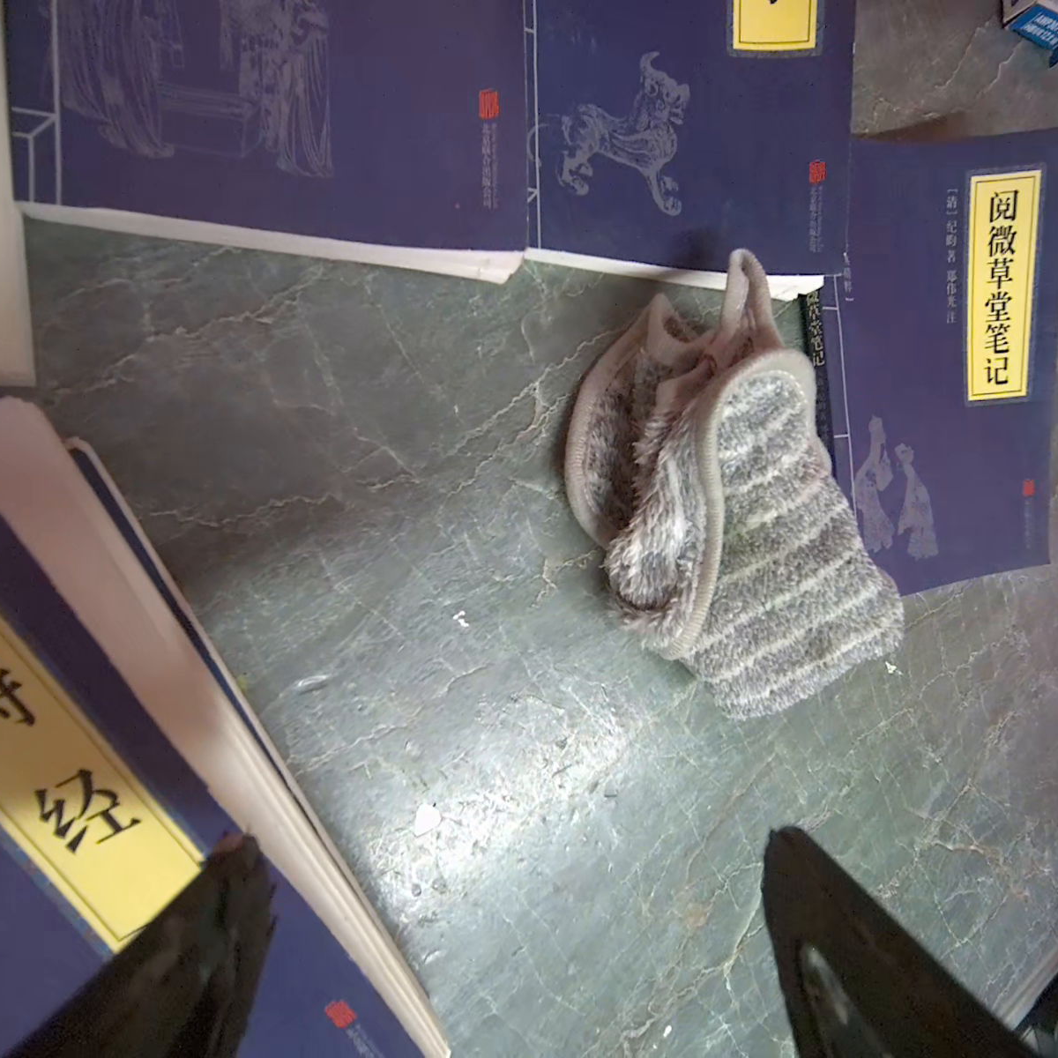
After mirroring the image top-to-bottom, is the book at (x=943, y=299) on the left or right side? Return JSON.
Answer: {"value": "right"}
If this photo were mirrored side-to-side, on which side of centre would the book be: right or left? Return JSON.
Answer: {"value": "left"}
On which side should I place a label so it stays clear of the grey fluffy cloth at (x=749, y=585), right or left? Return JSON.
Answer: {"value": "left"}
